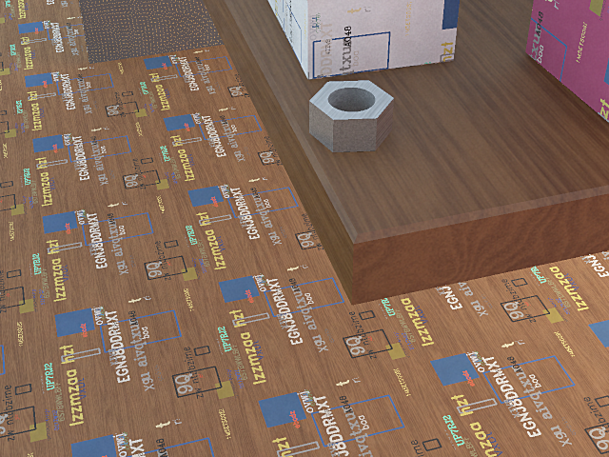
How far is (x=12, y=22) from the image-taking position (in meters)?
2.428

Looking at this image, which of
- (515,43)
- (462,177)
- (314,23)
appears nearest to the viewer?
(462,177)

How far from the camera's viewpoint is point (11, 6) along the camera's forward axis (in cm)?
250.3

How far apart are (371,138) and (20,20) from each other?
2.307m

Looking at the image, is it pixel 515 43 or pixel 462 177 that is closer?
pixel 462 177

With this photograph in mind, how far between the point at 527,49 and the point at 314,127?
10.5 centimetres

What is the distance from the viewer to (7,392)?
1.440 m

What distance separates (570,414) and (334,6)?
1.178m

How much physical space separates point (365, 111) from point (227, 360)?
3.954ft

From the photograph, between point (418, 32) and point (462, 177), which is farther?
point (418, 32)

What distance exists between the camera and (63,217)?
5.846ft

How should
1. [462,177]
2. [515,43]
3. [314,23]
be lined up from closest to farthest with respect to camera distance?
[462,177], [314,23], [515,43]

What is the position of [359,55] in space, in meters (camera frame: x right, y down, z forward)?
(0.021, -0.067, 0.361)

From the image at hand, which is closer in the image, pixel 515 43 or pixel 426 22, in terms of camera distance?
pixel 426 22

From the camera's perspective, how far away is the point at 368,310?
1.576 m

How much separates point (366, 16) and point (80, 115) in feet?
5.910

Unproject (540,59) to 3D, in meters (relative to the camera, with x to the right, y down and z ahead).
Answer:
(0.093, -0.067, 0.369)

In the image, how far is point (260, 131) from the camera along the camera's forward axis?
2011 mm

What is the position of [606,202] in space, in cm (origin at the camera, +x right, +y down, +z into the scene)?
(10.0, -0.9, 31.0)

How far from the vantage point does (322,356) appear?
4.903 feet

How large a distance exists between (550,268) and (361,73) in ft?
4.463

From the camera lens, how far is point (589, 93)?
344mm

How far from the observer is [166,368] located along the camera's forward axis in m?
1.476
